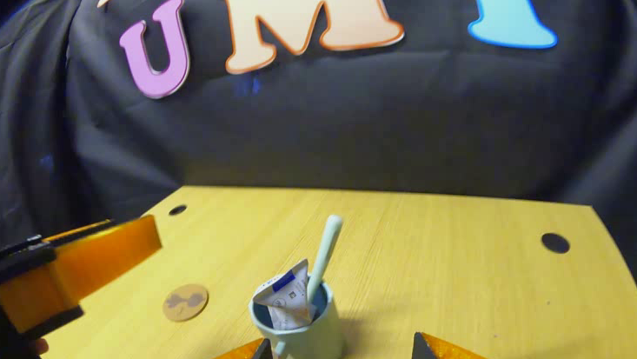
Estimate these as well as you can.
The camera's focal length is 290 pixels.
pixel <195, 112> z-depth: 63.9 cm.
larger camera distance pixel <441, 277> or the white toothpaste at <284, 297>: Pixel <441, 277>.
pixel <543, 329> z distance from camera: 19.5 cm.
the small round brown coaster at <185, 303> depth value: 34.8 cm.
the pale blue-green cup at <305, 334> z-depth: 19.2 cm.
